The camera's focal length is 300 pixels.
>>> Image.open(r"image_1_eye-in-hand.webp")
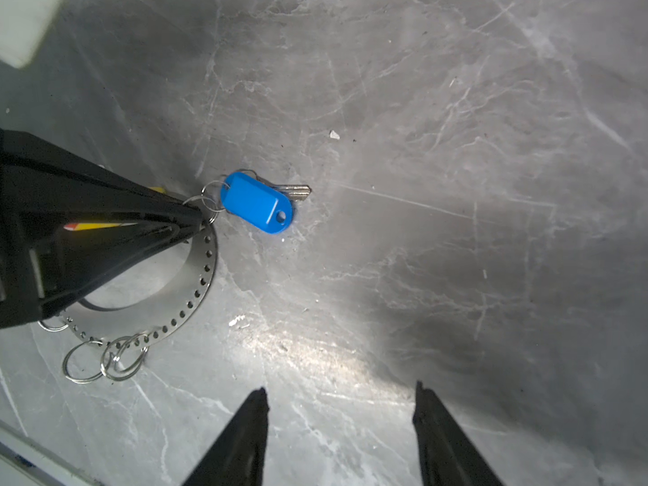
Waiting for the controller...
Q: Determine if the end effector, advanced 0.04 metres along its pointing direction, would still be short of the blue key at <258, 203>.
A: yes
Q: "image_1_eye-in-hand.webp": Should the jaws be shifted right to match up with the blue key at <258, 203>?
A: no
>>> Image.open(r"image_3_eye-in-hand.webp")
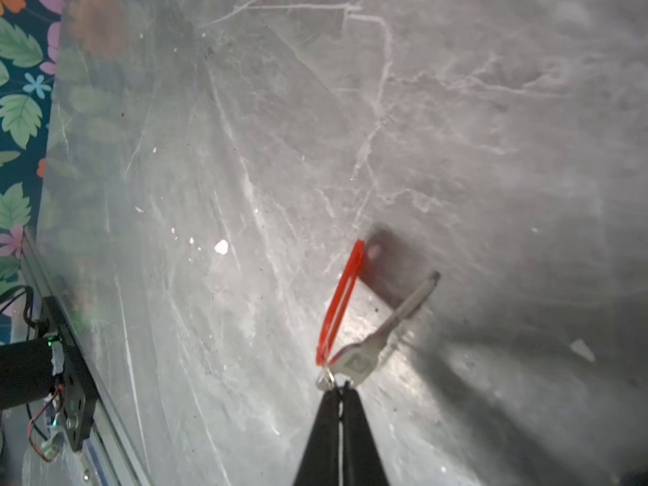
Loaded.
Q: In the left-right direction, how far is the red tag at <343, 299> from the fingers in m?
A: 0.003 right
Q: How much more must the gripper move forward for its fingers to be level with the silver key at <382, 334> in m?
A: 0.028
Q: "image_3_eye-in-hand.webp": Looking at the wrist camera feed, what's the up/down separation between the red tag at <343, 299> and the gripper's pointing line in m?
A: 0.005 up
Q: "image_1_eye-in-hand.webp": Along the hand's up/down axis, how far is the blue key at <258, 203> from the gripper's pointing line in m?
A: 0.026 up
